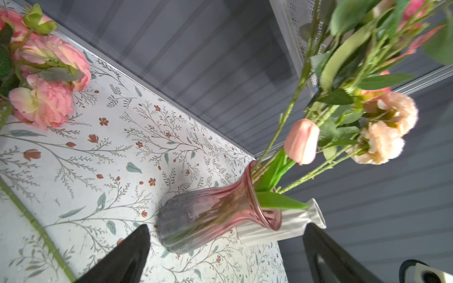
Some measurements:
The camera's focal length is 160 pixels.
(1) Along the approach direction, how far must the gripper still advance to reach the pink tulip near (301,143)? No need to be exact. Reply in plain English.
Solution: 8 centimetres forward.
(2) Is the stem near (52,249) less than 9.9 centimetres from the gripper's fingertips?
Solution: No.
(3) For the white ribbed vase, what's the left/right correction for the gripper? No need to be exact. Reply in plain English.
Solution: It's 8 centimetres right.
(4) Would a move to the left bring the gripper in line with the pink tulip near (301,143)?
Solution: No.
